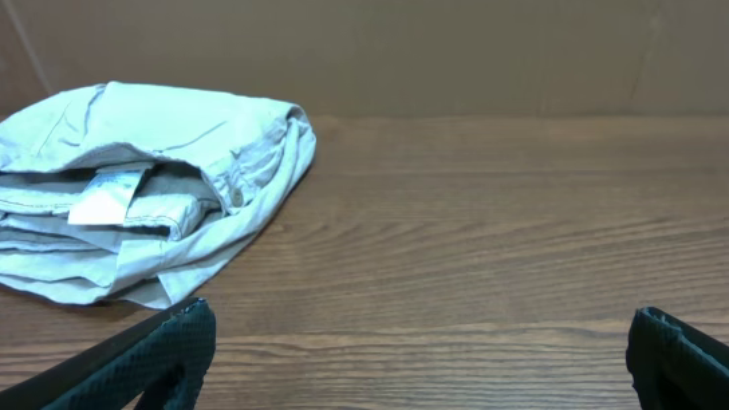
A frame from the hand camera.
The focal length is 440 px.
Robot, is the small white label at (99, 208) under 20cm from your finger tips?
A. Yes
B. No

B

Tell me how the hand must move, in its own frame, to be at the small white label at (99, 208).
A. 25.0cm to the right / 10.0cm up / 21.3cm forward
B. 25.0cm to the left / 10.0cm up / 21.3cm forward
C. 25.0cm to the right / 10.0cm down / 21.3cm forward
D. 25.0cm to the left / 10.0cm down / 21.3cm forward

D

